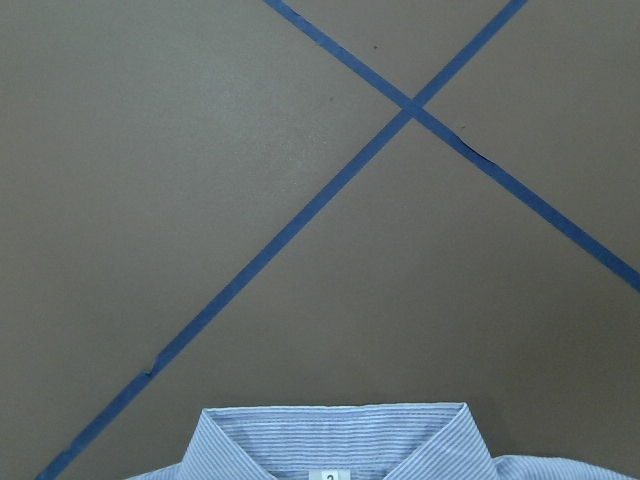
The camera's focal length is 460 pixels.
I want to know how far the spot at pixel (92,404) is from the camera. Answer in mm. 309 millimeters
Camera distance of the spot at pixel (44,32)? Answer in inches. 16.2 inches
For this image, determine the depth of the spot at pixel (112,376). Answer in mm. 313 millimeters
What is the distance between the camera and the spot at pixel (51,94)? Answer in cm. 39.1 centimeters
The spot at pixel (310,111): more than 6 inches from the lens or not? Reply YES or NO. YES
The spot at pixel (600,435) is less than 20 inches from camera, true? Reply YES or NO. YES
